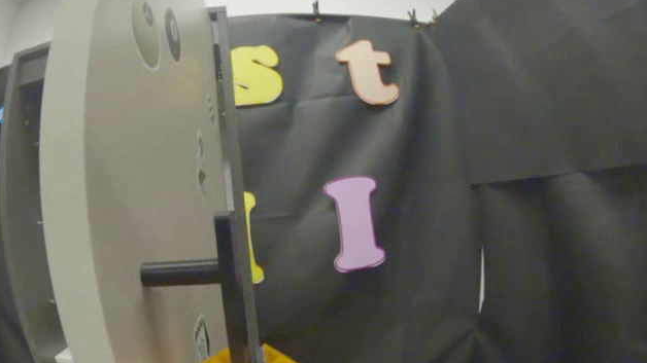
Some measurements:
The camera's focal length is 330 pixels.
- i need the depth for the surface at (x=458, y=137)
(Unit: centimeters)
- 106.4 cm.
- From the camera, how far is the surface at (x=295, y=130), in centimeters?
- 101.2 cm.
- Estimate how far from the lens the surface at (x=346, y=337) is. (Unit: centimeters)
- 95.1 cm.
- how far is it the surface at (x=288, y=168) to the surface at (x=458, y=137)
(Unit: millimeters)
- 593 mm.
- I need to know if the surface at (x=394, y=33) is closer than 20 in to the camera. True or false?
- False.
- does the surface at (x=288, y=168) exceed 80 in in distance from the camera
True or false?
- False.
